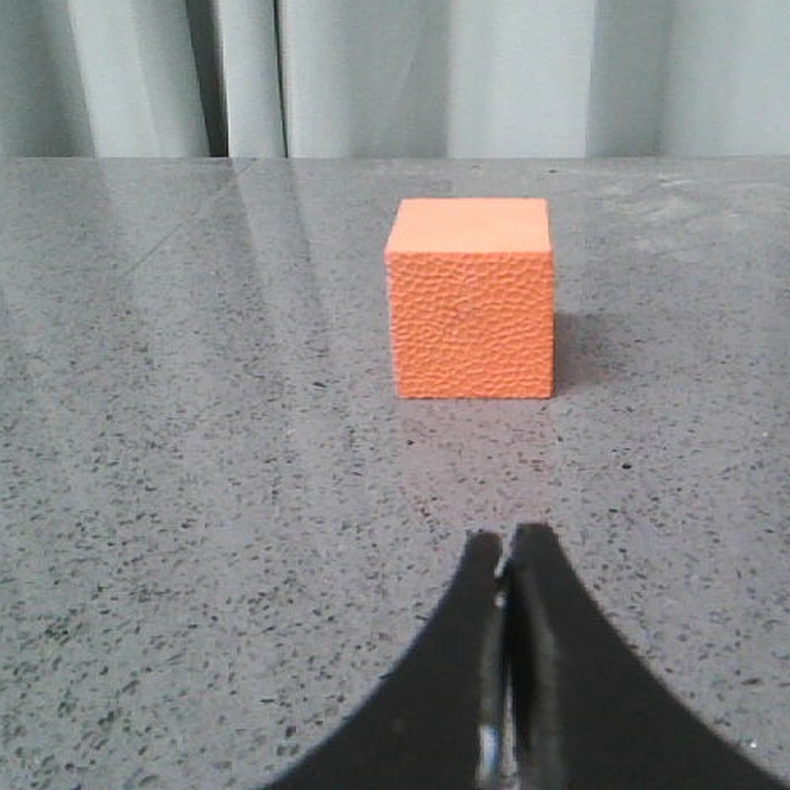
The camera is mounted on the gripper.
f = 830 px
am I lined up on the orange block to within 0.34 in
Reply YES or NO.

NO

Is the orange block beyond where the jaws end up after a 10 in advance along their pointing direction? Reply YES or NO.

NO

